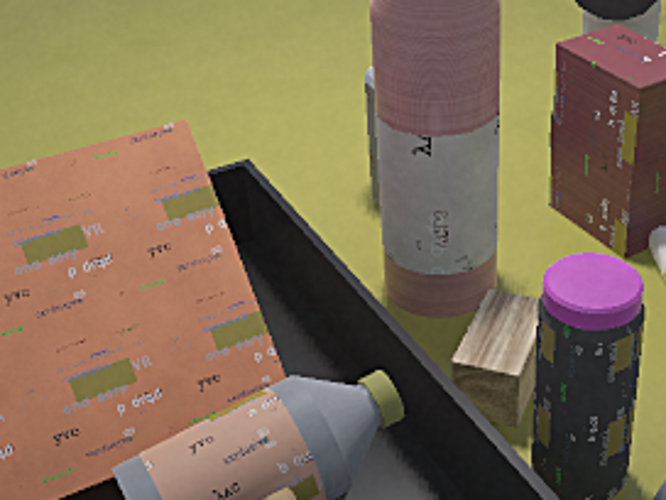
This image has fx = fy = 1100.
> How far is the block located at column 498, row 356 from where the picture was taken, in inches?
27.9 inches
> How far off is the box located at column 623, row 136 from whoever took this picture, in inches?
31.9 inches
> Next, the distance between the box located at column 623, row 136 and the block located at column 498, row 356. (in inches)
8.5 inches
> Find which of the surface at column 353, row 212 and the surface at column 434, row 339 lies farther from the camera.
The surface at column 353, row 212
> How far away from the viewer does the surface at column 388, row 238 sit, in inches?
31.8 inches
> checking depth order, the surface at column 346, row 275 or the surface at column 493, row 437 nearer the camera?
The surface at column 493, row 437
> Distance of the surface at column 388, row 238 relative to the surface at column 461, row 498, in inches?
8.5 inches
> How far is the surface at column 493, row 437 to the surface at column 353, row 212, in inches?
14.6 inches
